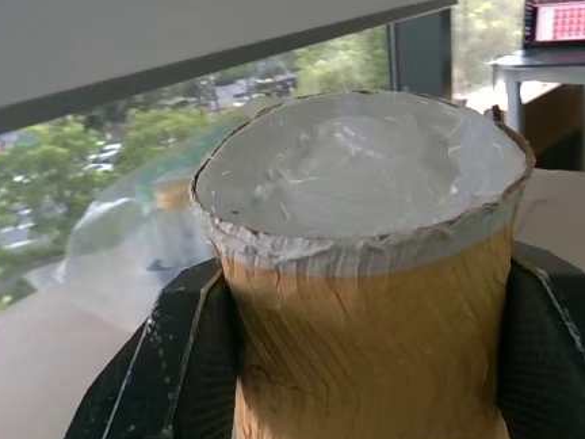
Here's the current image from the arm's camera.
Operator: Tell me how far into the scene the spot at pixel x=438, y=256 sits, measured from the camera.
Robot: It's 6.9 cm away.
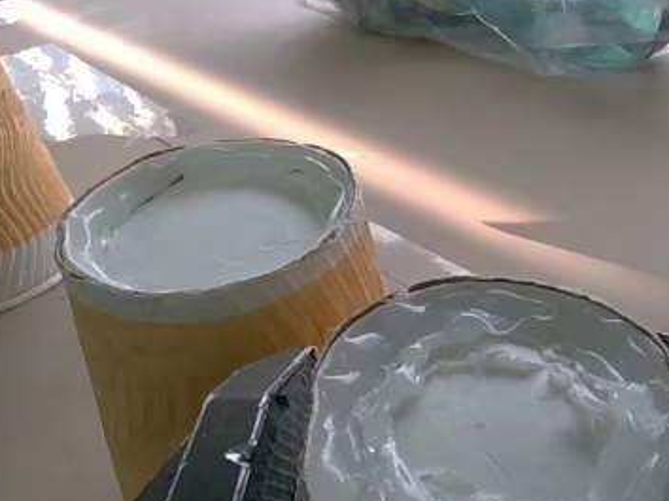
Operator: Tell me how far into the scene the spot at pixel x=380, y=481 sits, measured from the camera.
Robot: It's 7.9 cm away.
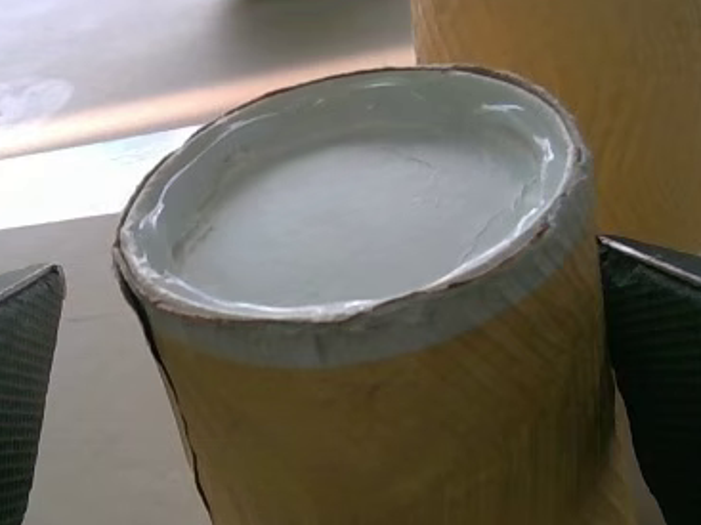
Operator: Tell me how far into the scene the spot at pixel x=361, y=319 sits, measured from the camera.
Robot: It's 6.8 cm away.
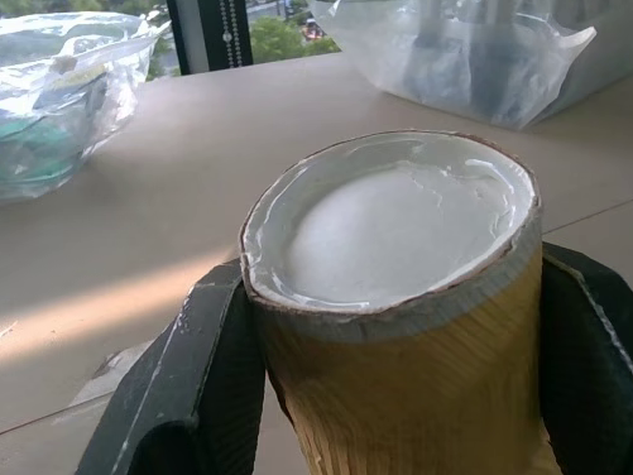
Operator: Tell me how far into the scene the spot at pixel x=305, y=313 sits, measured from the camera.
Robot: It's 6.9 cm away.
